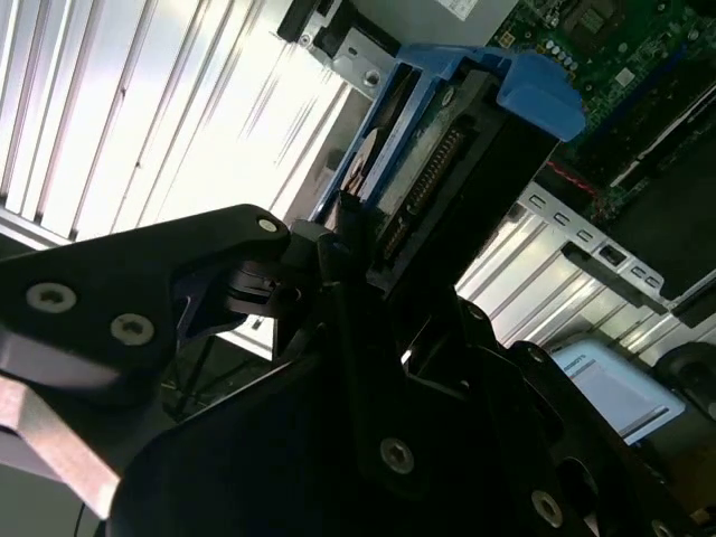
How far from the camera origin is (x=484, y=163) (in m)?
0.105

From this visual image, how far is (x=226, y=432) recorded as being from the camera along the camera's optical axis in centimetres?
6.3

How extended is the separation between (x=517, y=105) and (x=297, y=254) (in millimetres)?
63

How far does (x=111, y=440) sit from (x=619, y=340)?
2.084 ft

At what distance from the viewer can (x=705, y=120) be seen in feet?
1.317

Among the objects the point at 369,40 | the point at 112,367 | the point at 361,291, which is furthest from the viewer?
the point at 369,40

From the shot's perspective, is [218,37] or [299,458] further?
[218,37]

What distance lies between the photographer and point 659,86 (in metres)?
0.368

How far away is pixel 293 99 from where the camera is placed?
0.426 metres

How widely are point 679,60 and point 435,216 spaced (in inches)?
15.48

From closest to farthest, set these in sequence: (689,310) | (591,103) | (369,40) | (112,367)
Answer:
1. (112,367)
2. (369,40)
3. (591,103)
4. (689,310)

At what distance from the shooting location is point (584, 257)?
1.111ft

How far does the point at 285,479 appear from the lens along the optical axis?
0.202ft

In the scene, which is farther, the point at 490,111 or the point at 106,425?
the point at 490,111

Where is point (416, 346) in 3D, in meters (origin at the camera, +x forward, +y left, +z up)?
(0.127, -0.017, -0.023)

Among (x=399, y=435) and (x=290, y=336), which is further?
(x=290, y=336)

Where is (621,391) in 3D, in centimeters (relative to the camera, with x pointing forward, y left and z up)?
(57.8, -34.9, -16.4)

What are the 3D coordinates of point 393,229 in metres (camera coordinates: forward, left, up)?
(0.124, -0.010, 0.010)

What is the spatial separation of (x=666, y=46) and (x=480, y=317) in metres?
0.393

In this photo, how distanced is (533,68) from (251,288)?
0.083m

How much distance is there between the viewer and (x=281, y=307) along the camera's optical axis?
110 mm

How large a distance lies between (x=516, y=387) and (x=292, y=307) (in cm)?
5.5

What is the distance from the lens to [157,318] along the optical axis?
0.073 m
